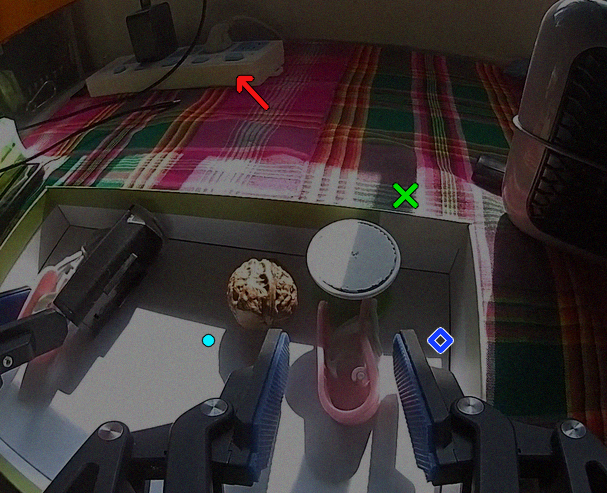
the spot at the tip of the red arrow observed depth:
30.9 cm
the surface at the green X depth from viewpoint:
19.6 cm
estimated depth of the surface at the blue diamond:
13.4 cm
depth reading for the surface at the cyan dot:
14.5 cm
